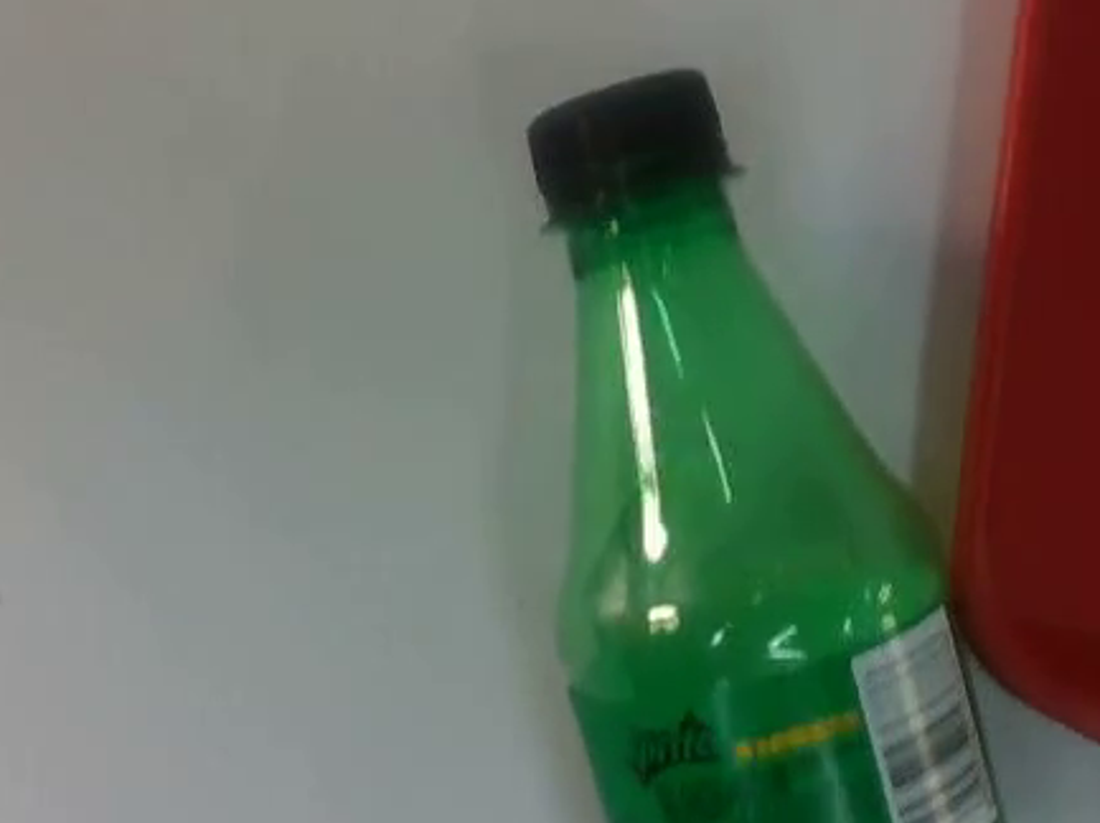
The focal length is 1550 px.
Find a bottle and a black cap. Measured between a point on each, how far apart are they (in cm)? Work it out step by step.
Bottle: at (773, 699), depth ~ 21.4 cm
Black cap: at (649, 133), depth ~ 22.1 cm
Difference across the image ~ 8.1 cm
Depth difference = 22.1 - 21.4 = 0.7 cm
Straight-line distance = sqrt(difference across the image**2 + depth difference**2) = sqrt(8.1**2 + 0.7**2) = 8.1 cm
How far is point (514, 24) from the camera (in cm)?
25.5
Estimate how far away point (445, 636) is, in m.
0.261
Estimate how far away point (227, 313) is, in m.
0.249
